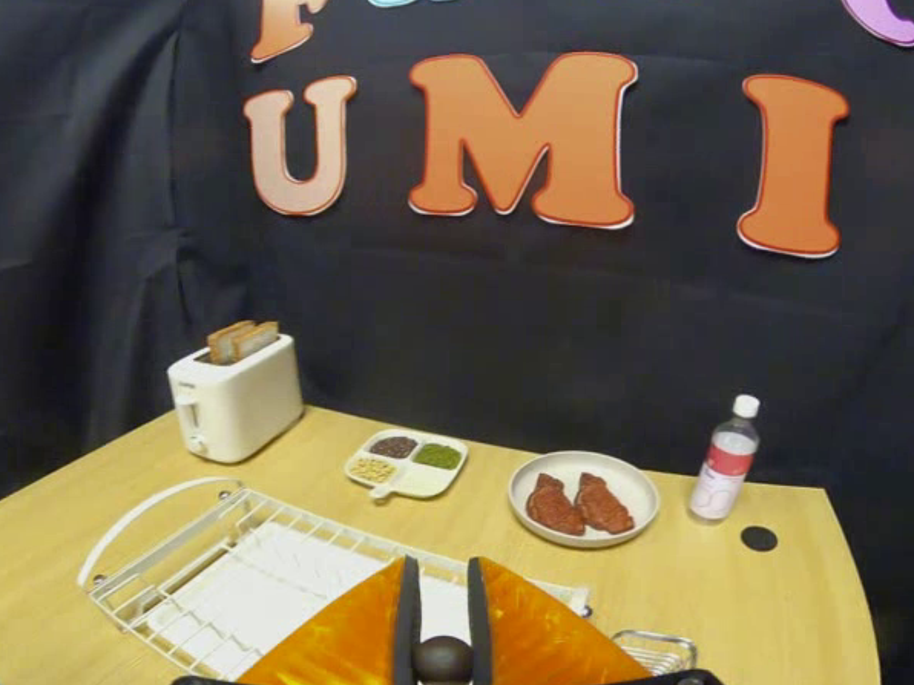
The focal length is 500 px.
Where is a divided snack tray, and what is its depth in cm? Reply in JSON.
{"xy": [407, 463], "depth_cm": 67.2}
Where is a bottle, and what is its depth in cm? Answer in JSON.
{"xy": [724, 460], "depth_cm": 50.6}
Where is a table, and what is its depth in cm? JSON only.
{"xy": [762, 644], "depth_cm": 33.6}
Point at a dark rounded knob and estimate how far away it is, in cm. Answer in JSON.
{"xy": [442, 662], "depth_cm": 8.9}
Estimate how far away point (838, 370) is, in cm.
54.3
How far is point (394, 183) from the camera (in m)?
0.76
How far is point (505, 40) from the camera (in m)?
0.58
